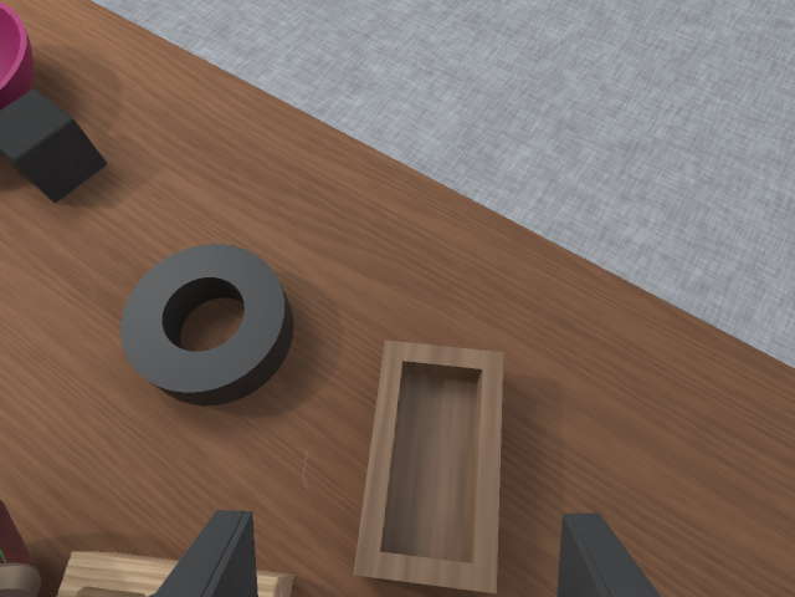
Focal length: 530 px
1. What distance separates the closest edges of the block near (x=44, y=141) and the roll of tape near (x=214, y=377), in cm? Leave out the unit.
8
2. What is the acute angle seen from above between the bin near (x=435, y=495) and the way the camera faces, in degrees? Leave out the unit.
8
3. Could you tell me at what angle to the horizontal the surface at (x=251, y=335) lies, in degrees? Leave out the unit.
0
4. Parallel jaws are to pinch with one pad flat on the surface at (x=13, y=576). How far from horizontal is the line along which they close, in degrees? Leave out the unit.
2
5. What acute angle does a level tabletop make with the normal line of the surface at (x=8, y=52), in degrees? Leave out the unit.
42
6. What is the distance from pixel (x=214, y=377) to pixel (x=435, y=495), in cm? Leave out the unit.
9
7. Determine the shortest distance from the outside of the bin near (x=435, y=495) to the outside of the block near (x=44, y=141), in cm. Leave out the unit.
17
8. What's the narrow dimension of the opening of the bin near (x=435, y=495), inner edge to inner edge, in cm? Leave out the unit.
3
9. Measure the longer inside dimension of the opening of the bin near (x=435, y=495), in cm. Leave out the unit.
6
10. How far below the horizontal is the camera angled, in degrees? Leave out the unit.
64
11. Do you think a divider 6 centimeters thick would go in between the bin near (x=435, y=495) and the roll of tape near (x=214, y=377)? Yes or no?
No.
